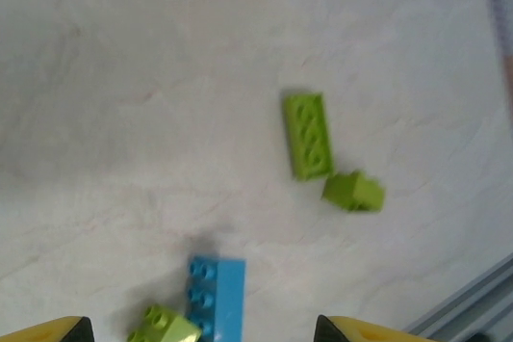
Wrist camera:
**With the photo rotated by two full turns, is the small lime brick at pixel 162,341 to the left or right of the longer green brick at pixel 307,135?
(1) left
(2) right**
(1) left

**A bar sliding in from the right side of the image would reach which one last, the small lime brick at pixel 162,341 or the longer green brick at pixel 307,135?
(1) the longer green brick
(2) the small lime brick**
(2) the small lime brick

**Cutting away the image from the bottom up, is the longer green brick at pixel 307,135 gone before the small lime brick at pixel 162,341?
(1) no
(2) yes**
(1) no

